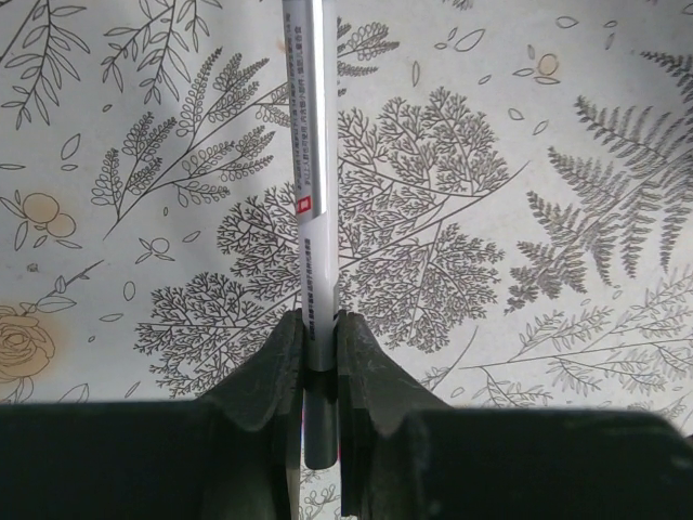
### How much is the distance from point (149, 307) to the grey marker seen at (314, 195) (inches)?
3.5 in.

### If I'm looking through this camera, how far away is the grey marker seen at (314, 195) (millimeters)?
108 mm.

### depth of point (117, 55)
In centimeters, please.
13.0 cm.

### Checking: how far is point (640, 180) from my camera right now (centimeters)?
19.4 cm.

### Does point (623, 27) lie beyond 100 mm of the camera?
Yes.

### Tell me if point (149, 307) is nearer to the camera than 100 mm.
No.

